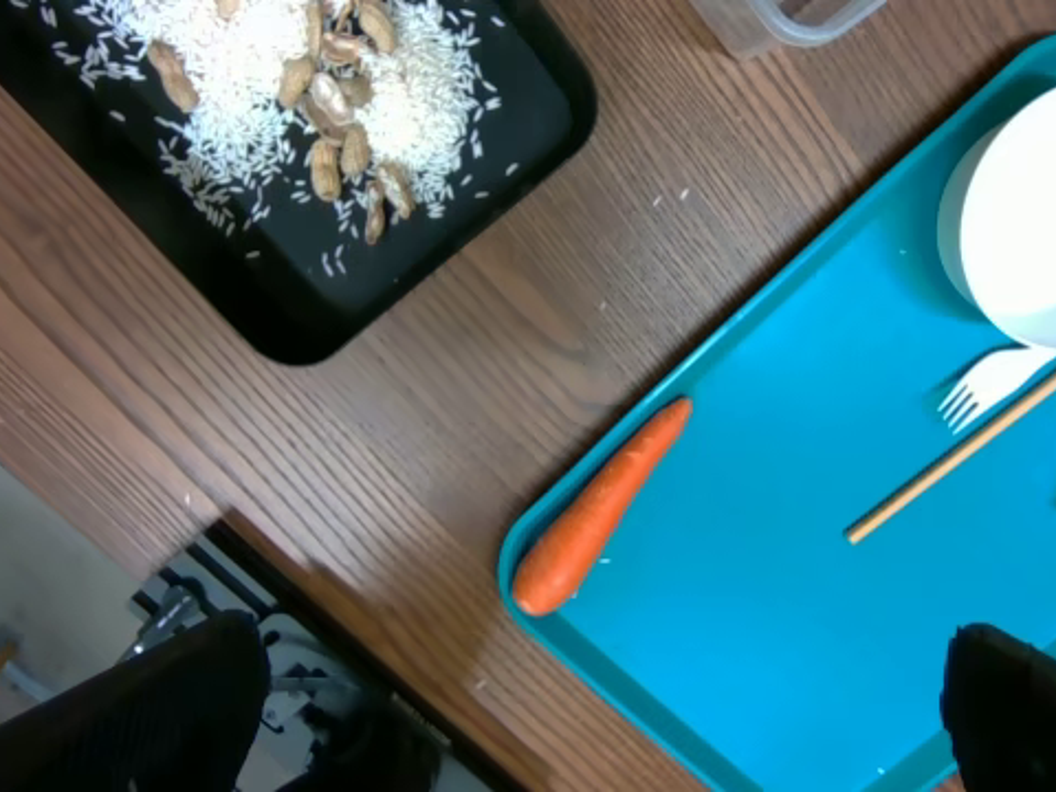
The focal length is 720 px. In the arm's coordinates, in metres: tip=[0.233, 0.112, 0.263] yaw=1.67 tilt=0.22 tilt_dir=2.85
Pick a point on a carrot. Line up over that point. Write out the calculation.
Carrot: at (595, 507)
Going straight down, the gripper lands at: (561, 329)
Offset right in the image ≈ 0.016 m
Offset up in the image ≈ -0.086 m
Image right, in the arm's axes = (cos(yaw), sin(yaw)) = (cos(1.67), sin(1.67)) = (-0.099, 0.995)
Image up, in the arm's axes = (-sin(yaw), cos(yaw)) = (-0.995, -0.099)
Move = offset right × image right + offset up × image up = 0.016 × (-0.099, 0.995) + (-0.086) × (-0.995, -0.099) = (0.084, 0.024) m
Goal = tip + move = (0.233, 0.112) + (0.084, 0.024) = (0.317, 0.136) m
Distance to move = √(0.084² + 0.024²) = 0.087 m
Lined up before the move (within 0.02 m)? 0.087 ≥ 0.02, so no
